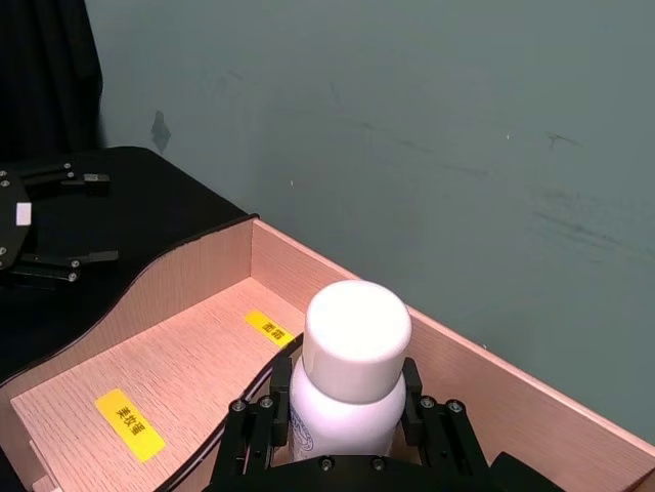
**Question:** How far off is the spot at pixel (40, 276) from whoever took this picture (centimetres)? Roughly is fine. Spell it out.
**Answer:** twenty-six centimetres

**Question:** How far off is the spot at pixel (642, 80) from whoever took this picture (centimetres)? Roughly is fine. Spell it out.
**Answer:** twenty-six centimetres

**Question:** Camera distance of the spot at pixel (189, 420) (centimetres)? Roughly is fine. Spell it out.
**Answer:** twenty-two centimetres

**Question:** From the viewpoint of this shot, is the spot at pixel (517, 342) under 20 centimetres away?
**Answer:** no

**Question:** Can you tell how far the spot at pixel (566, 204) is from the camera (centimetres)? Roughly is fine. Spell it out.
**Answer:** thirty-one centimetres

**Question:** how far away is the spot at pixel (570, 122) from the camera in this shot
In centimetres, please. Roughly is fine. Spell it out.
**Answer:** twenty-nine centimetres

**Question:** Camera distance of the spot at pixel (232, 259) (centimetres)? Roughly is fine. Spell it out.
**Answer:** thirty-one centimetres

